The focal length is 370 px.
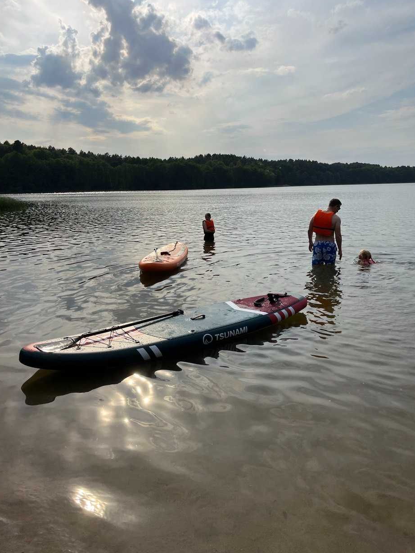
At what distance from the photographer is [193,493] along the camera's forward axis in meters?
3.31

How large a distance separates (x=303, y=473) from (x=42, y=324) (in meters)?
6.07

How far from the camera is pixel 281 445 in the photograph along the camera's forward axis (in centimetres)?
392

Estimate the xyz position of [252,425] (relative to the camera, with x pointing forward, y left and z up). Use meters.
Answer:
(4.27, -0.51, -1.71)

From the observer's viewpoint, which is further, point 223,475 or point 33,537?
point 223,475

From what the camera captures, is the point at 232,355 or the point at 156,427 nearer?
the point at 156,427

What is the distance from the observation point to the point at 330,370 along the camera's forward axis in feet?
18.0

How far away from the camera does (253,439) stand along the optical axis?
13.3ft

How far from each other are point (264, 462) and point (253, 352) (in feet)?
8.70

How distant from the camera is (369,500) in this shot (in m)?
3.20

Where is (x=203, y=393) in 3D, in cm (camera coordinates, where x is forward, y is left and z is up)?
(500, 5, -156)

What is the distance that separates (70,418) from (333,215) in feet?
30.5

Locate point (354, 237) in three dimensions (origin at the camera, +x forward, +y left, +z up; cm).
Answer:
(1981, -775, 206)

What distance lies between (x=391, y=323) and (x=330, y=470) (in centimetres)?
448

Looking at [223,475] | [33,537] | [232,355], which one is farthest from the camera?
[232,355]

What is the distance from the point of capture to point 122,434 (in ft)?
13.7

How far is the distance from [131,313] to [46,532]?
553cm

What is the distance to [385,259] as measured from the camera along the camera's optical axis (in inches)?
536

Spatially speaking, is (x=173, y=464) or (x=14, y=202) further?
(x=14, y=202)

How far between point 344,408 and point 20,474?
3.62m

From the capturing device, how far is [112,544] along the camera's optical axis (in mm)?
2840

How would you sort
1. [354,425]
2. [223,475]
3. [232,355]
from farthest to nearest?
[232,355]
[354,425]
[223,475]

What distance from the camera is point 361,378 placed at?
5234 mm
